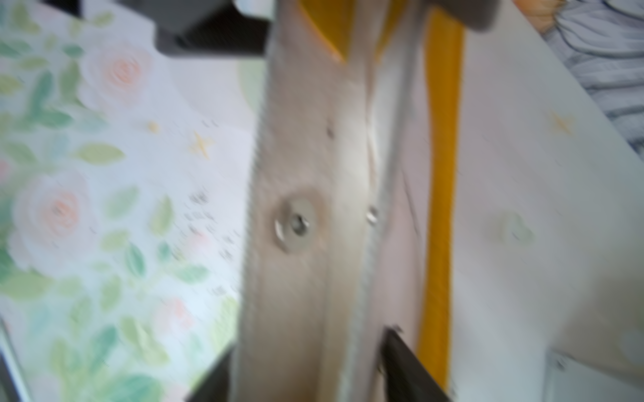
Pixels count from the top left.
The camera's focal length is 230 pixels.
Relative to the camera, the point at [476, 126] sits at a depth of 0.270 meters.
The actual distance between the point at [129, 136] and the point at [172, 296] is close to 0.189 meters.
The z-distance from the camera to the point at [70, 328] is 0.252 meters.
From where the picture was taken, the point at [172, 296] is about 0.251 meters away.
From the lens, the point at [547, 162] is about 0.265 meters away.
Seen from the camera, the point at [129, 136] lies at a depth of 0.275 meters.
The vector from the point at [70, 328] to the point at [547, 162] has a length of 0.576 meters.
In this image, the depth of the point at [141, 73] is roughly 0.286 meters.
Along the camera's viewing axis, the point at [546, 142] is 0.267 meters out.
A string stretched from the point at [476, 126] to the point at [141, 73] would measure 0.420 meters.
